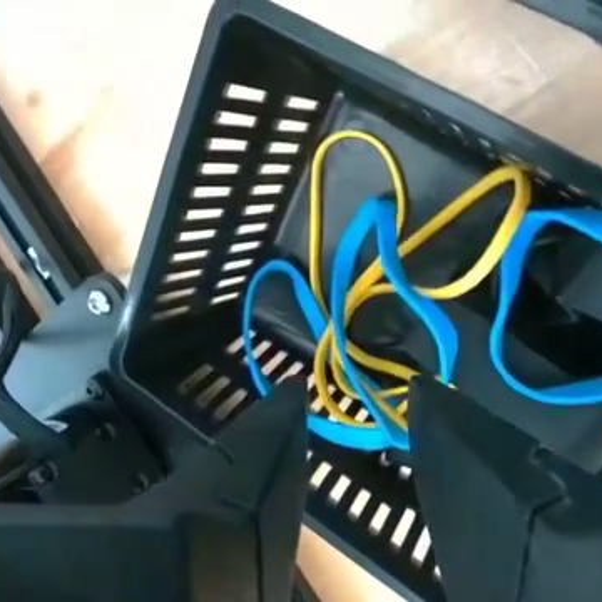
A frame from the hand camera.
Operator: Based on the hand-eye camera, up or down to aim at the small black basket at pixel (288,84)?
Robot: Up
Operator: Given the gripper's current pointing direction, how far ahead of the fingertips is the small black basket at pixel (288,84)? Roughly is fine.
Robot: 6 centimeters
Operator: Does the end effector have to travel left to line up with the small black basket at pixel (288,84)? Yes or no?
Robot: Yes
